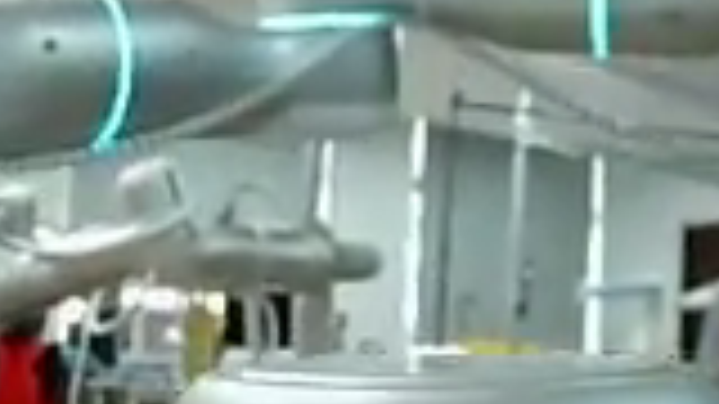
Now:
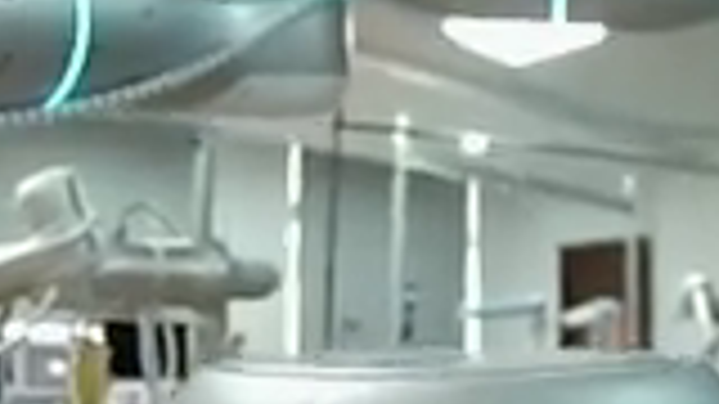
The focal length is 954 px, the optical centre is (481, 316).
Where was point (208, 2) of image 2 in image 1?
[255, 37]
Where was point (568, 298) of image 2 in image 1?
[688, 279]
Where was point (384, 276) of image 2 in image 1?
[500, 254]
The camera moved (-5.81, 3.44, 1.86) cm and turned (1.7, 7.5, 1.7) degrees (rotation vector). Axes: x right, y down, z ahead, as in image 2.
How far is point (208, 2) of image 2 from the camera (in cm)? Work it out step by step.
Same point in image 1: (255, 37)
Lens distortion: too large to triangulate
Estimated depth ≈ 53.8 cm
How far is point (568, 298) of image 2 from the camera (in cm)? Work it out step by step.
Same point in image 1: (688, 279)
Lens distortion: small
Without the rotation = (688, 279) rotated by (-1.7, -7.5, -1.7) degrees = (559, 304)
Disparity in x = 559 - 568 = -9 px, too small to triangulate
Estimated depth ≈ 520.8 cm
